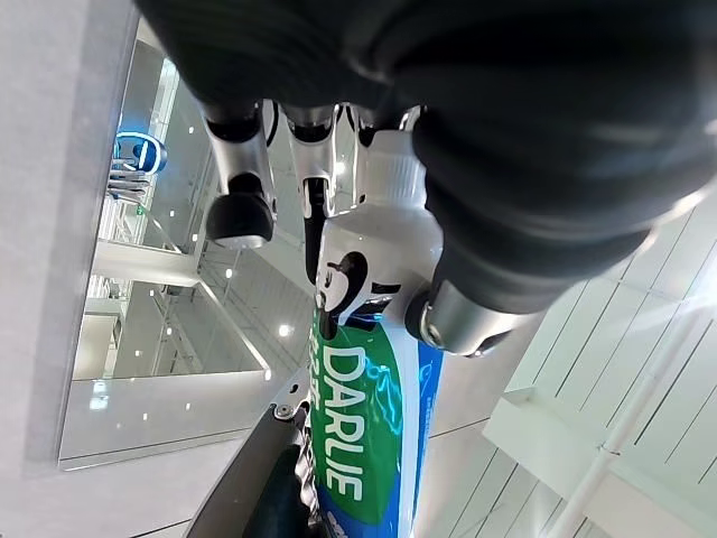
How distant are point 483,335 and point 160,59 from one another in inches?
19.47

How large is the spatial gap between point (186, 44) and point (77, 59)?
1.450 ft

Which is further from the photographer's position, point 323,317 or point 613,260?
point 323,317

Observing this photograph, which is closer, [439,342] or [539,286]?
[539,286]

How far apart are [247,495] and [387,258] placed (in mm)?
101

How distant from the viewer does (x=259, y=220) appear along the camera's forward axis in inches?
4.94

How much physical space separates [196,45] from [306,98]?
0.85 inches

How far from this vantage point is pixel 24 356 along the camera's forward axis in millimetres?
451

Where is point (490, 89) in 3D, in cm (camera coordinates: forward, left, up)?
(4.7, -1.7, 2.7)

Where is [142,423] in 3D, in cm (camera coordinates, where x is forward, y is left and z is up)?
(61.9, 38.9, -23.5)

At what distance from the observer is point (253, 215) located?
4.91 inches

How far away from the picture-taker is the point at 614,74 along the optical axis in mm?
42

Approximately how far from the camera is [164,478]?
2.308 ft

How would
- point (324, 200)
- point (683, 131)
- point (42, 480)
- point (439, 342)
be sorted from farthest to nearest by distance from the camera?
point (42, 480), point (324, 200), point (439, 342), point (683, 131)

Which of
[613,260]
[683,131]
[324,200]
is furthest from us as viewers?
[324,200]

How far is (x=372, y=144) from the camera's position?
0.09m

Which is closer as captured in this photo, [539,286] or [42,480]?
[539,286]

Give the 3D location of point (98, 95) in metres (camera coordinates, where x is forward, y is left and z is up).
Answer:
(0.387, 0.293, 0.212)

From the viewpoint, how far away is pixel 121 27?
14.72 inches

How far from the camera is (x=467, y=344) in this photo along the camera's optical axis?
95 mm

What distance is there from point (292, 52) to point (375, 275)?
0.06 metres

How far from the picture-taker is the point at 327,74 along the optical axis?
64mm
